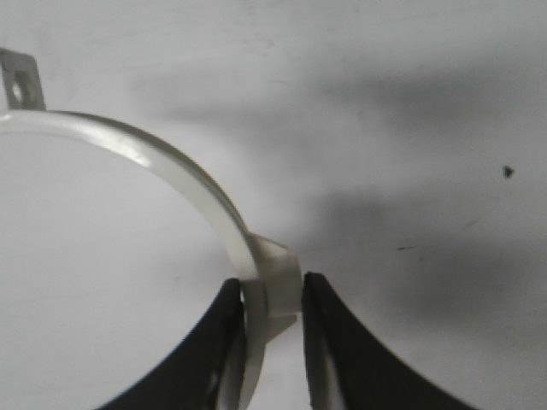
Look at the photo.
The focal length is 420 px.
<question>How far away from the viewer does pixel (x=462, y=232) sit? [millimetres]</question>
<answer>~194 millimetres</answer>
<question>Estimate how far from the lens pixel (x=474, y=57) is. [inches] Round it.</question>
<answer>~7 inches</answer>
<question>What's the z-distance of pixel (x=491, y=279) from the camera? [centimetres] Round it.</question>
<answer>~20 centimetres</answer>
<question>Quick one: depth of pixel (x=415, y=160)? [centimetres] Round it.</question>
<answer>~19 centimetres</answer>
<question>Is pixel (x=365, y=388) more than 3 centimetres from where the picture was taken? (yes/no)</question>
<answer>yes</answer>
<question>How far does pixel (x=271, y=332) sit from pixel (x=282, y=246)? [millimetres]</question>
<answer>~25 millimetres</answer>
